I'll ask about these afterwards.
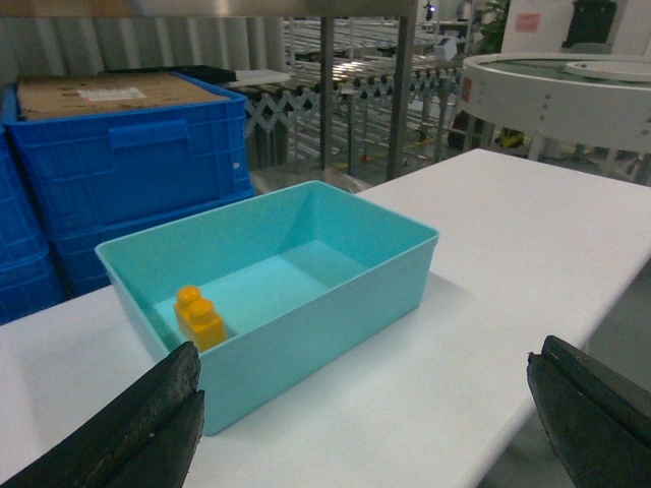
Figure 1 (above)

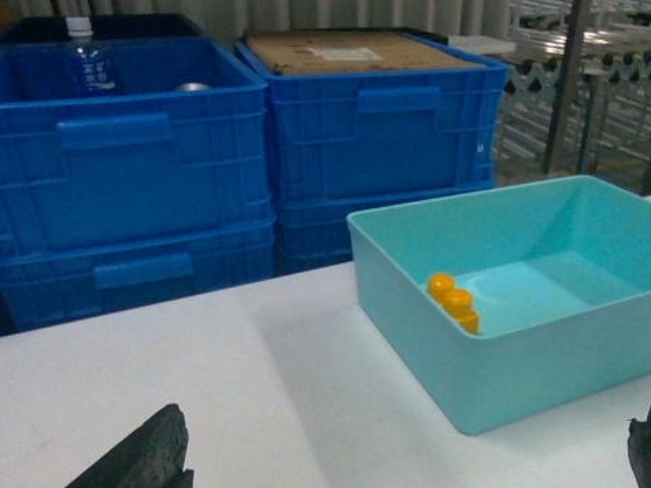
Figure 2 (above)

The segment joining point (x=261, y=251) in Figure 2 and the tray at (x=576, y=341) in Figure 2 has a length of 15.6 inches.
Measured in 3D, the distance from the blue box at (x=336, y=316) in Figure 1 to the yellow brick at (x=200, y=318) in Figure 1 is 5.5 inches.
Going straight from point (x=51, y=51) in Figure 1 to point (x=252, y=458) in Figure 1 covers 80.2 inches.
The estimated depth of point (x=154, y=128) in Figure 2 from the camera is 22.6 inches.
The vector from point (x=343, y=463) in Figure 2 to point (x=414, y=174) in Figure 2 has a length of 17.6 inches.
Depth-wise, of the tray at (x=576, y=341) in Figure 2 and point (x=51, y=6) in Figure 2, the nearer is the tray at (x=576, y=341) in Figure 2.
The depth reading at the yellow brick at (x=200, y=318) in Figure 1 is 16.4 inches.
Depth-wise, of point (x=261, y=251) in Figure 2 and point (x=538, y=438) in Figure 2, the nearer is point (x=538, y=438) in Figure 2.
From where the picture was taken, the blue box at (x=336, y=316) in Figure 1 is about 15.6 inches away.
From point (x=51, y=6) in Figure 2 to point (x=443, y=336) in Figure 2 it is 74.1 inches.
